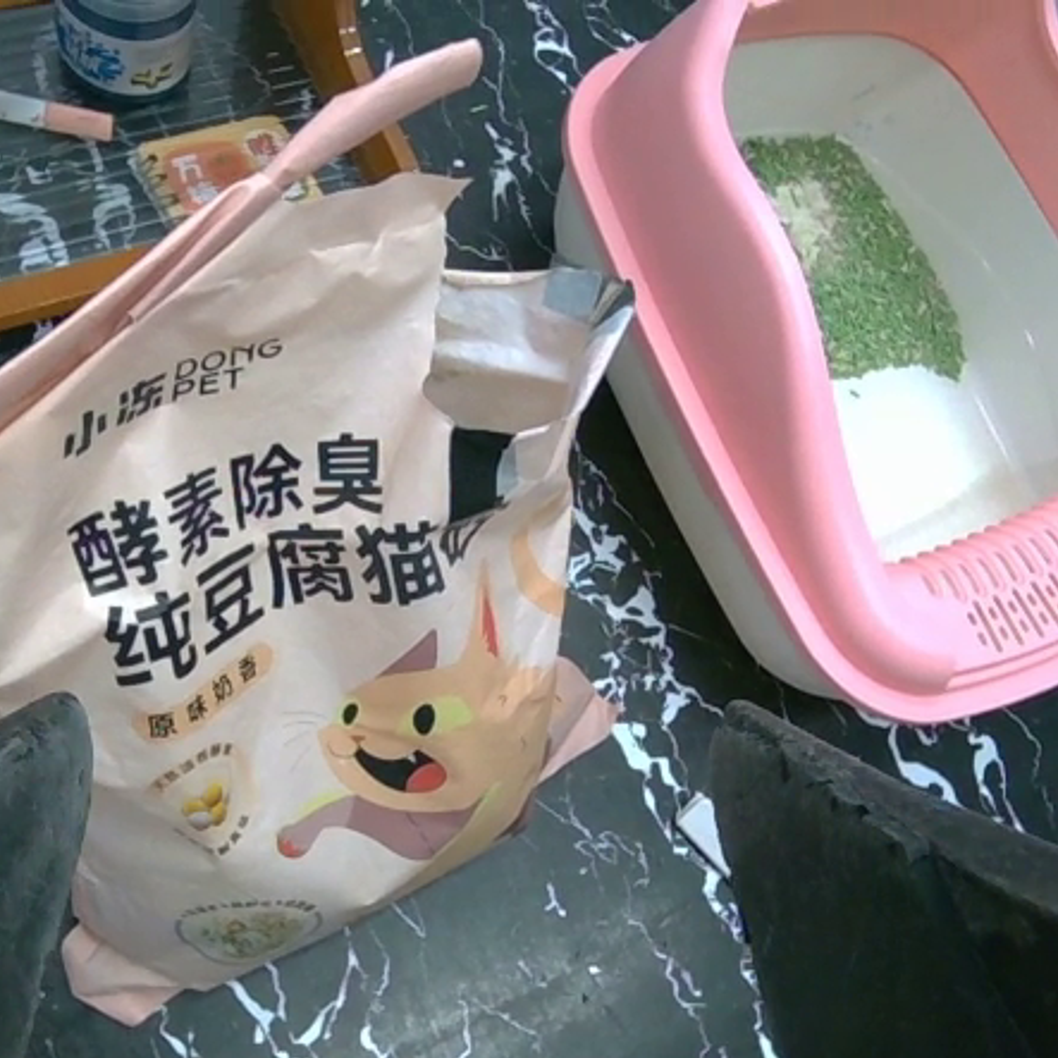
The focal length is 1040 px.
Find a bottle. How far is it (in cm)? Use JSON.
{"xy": [125, 58], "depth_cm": 47.9}
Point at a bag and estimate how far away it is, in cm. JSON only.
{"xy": [232, 531], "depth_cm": 29.8}
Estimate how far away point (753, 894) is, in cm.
12.8
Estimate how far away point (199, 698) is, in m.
0.29
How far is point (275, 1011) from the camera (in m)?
0.42
